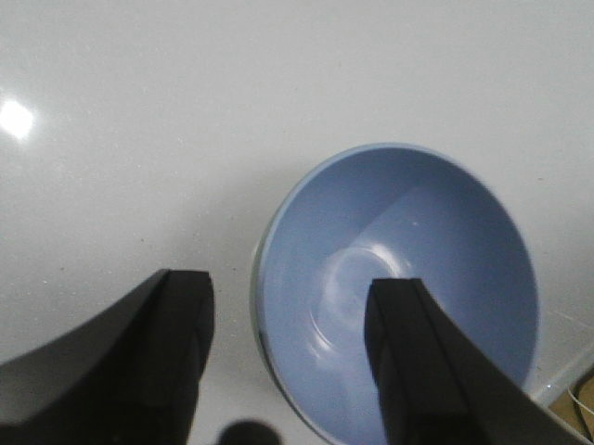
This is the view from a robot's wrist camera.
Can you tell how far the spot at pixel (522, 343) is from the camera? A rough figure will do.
0.21 m

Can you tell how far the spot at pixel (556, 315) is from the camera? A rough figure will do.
0.28 m

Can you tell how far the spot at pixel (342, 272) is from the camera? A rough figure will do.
0.25 m

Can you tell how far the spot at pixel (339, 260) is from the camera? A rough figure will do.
0.25 m

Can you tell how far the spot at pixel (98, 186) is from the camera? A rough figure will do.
0.25 m

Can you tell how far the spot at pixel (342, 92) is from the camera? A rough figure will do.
0.28 m

